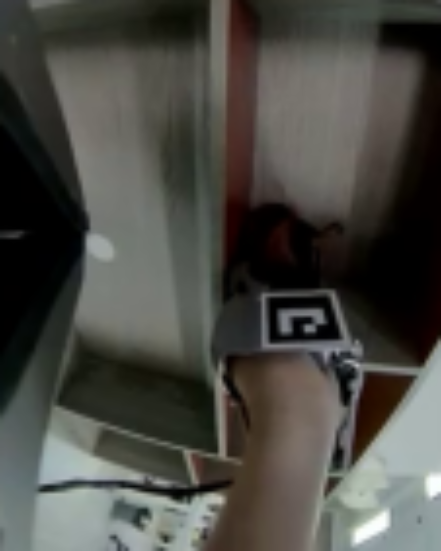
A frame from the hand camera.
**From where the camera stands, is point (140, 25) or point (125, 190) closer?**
point (140, 25)

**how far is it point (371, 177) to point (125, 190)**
30.4 centimeters

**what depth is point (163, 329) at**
55.1 centimeters

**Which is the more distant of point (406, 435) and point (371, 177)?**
point (406, 435)

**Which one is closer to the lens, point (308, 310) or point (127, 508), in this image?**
point (308, 310)

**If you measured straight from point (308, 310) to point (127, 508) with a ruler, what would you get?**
306.1 centimeters

